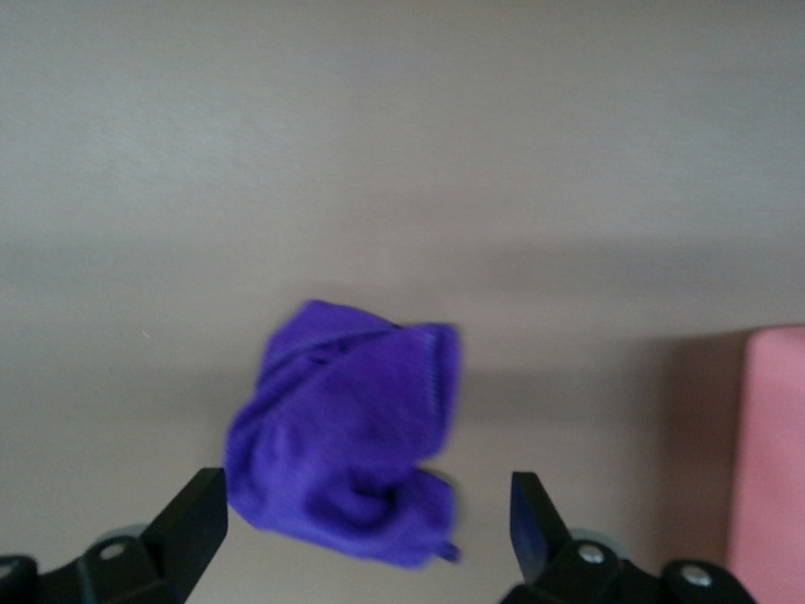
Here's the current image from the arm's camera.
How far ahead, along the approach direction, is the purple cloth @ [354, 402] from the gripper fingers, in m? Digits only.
0.112
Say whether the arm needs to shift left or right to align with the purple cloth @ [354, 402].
left
